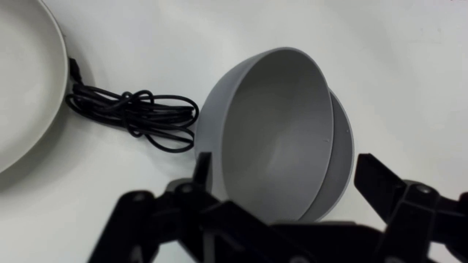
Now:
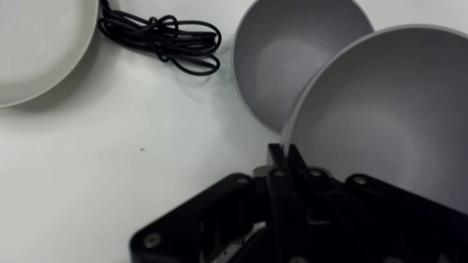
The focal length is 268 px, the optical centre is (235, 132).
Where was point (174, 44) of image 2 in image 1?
[149, 119]
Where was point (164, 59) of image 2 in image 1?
[137, 134]
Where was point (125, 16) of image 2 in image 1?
[95, 92]
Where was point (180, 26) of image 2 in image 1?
[155, 100]
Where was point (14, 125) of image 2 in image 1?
out of view
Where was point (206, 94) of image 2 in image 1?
[182, 169]
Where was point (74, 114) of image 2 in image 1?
[29, 196]
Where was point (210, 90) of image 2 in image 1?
[187, 165]
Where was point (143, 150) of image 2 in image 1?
hidden
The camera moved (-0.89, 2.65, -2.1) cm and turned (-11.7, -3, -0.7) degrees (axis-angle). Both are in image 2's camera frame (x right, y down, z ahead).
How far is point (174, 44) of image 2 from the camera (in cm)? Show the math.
Same point in image 1: (149, 119)
Lens distortion: small
Without the rotation = (149, 119) rotated by (11.7, 3, 0.7) degrees = (162, 62)
Disparity in y = 62 − 44 = 18 px
Pixels from centre = 62 − 132 = -70 px
Depth = (focal length × move down − pixels from centre × move ahead) / disparity = (268 × 2.65 − (-70) × (-2.1)) / 18 = (710.2 − 147) / 18 = 563.2 / 18 = 31.3 cm
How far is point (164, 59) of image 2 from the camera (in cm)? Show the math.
Same point in image 1: (137, 134)
Lens distortion: small
Without the rotation = (137, 134) rotated by (11.7, 3, 0.7) degrees = (151, 78)
Disparity in y = 78 − 59 = 19 px
Pixels from centre = 78 − 132 = -54 px
Depth = (focal length × move down − pixels from centre × move ahead) / disparity = (268 × 2.65 − (-54) × (-2.1)) / 19 = (710.2 − 113.4) / 19 = 596.8 / 19 = 31.4 cm
